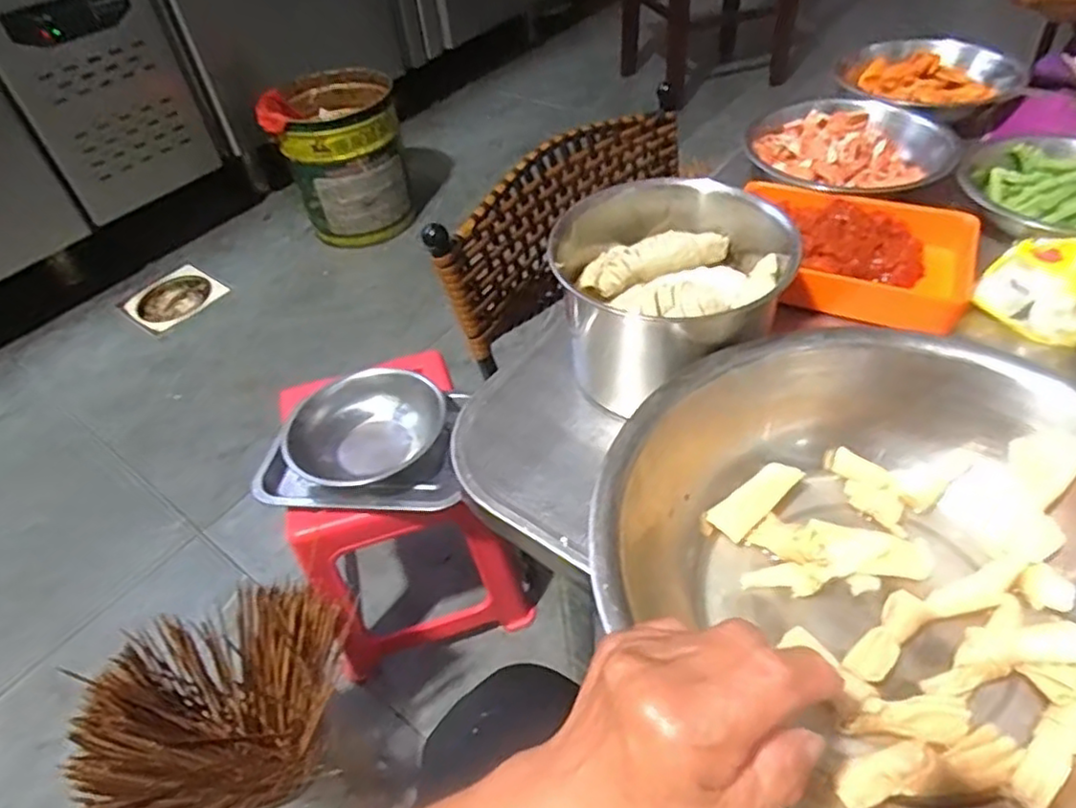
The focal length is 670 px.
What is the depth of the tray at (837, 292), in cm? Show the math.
Endpoints: (746, 191), (981, 226)
Real span ≈ 19.4 cm
Apparent span = √((981 − 746)² + (226 − 191)²) = 238 px
Depth = focal length × real span ÷ apparent span = 670 × 19.4 ÷ 238 = 54.6 cm
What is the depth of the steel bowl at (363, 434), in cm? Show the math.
Endpoints: (289, 466), (442, 390)
Real span ≈ 20.5 cm
Apparent span = √((442 − 289)² + (466 − 390)²) = 171 px
Depth = focal length × real span ÷ apparent span = 670 × 20.5 ÷ 171 = 80.3 cm
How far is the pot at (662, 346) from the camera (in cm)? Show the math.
Endpoints: (547, 258), (801, 258)
Real span ≈ 18.6 cm
Apparent span = 801 − 547 = 254 px
Depth = focal length × real span ÷ apparent span = 670 × 18.6 ÷ 254 = 49.1 cm
